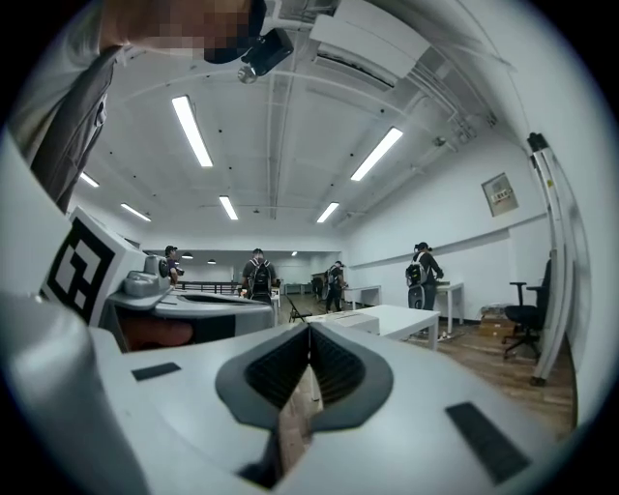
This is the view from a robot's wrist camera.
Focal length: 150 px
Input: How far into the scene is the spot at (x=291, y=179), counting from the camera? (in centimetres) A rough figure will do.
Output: 328 cm
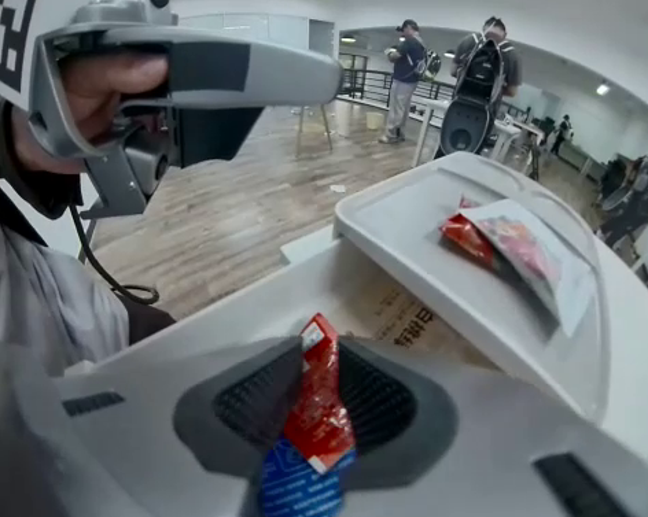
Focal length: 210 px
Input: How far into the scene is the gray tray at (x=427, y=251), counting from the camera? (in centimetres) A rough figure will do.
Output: 11 cm
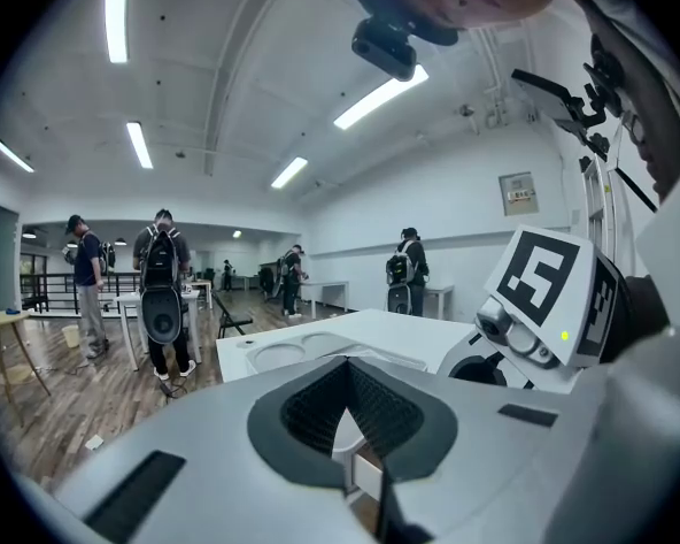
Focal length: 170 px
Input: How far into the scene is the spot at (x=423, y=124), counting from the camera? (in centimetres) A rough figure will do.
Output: 188 cm
